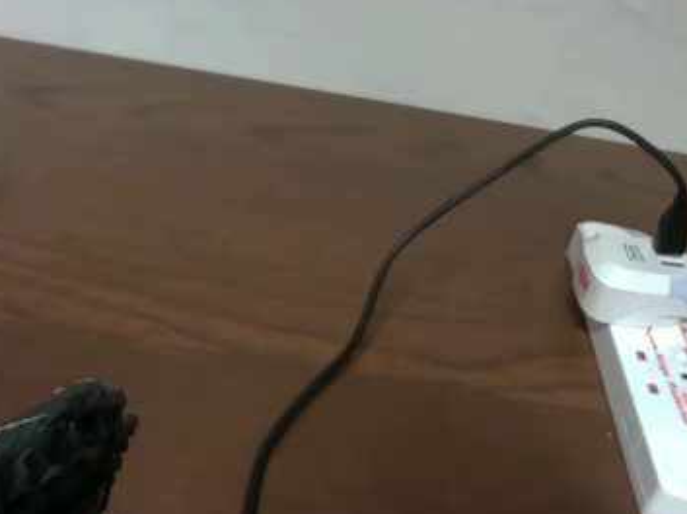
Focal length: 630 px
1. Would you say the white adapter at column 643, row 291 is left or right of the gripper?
right
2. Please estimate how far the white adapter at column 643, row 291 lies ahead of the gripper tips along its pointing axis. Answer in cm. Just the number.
21.5
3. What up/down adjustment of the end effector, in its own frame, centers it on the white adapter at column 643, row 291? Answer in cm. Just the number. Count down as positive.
11.0
